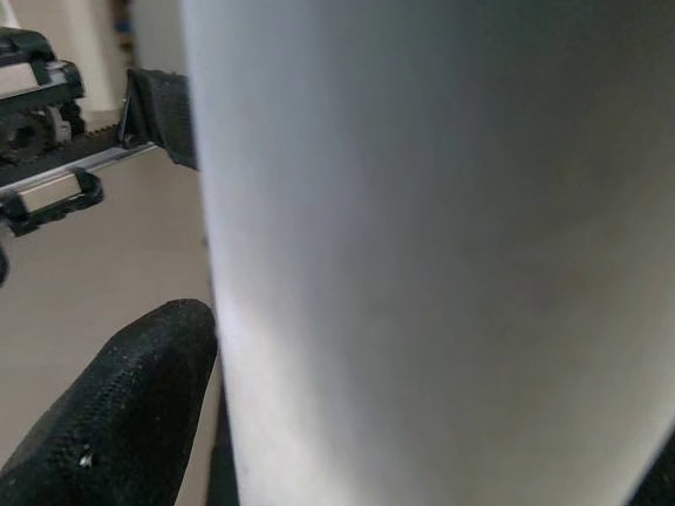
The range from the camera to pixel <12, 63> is 13.6 centimeters.
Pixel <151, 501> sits 6.5 centimeters from the camera.
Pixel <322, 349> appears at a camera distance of 5.4 centimeters.
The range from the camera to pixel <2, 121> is 13.8 centimeters.
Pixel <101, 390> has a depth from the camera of 6.5 centimeters.
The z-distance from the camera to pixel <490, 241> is 4.6 centimeters.
